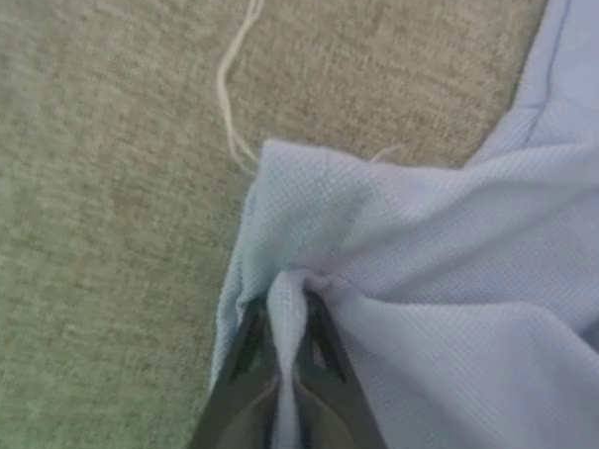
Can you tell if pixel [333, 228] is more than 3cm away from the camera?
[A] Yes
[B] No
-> [A] Yes
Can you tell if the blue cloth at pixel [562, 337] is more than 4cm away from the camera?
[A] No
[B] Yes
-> [B] Yes
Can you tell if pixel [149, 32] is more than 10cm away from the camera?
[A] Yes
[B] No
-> [B] No
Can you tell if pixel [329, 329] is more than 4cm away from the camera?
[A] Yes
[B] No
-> [A] Yes
